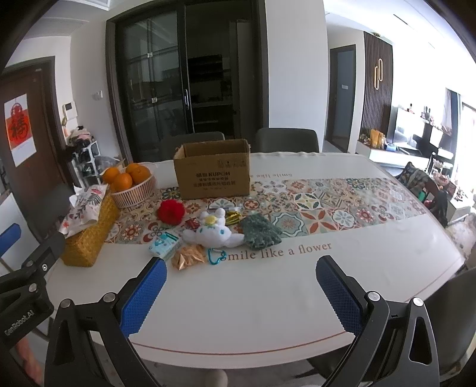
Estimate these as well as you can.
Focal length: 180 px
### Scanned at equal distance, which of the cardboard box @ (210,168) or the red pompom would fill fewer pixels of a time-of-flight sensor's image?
The red pompom.

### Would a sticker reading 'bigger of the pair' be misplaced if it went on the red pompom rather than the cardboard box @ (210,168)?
Yes.

